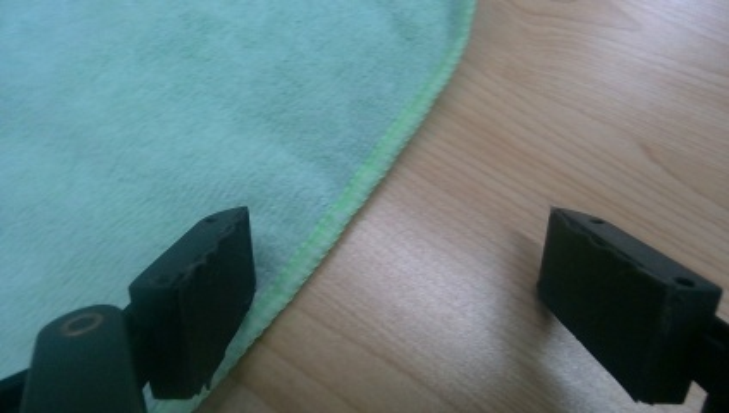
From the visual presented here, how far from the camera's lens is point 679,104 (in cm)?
12.4

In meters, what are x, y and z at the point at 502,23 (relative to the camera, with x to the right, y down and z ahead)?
(0.052, -0.069, 0.139)

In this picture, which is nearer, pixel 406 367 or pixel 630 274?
pixel 630 274

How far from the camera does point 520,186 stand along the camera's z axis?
114 millimetres

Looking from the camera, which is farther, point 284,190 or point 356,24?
point 356,24

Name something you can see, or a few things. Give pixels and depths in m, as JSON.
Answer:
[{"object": "hem", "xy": [361, 181], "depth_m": 0.114}]

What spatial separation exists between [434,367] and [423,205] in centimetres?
4.4

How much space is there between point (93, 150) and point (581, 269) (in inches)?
5.52

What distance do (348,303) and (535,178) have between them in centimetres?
6.8

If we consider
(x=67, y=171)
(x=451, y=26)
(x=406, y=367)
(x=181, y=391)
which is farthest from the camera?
(x=451, y=26)

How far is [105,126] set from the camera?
0.399 feet

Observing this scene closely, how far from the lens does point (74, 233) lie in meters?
0.108

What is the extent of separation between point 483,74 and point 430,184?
0.156 feet

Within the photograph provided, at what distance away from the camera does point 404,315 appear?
0.327 ft

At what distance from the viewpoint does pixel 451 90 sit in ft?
0.419

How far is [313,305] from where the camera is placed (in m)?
0.101

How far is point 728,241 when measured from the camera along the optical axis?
4.18 inches

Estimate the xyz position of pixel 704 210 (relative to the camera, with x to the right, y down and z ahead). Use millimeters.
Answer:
(101, 1, 110)
